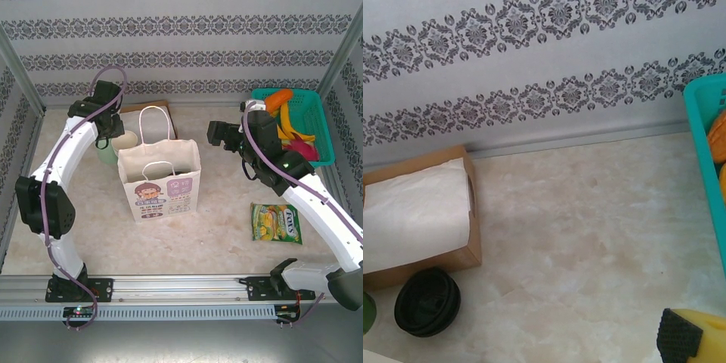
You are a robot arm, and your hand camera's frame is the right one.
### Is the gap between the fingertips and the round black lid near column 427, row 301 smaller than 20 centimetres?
no

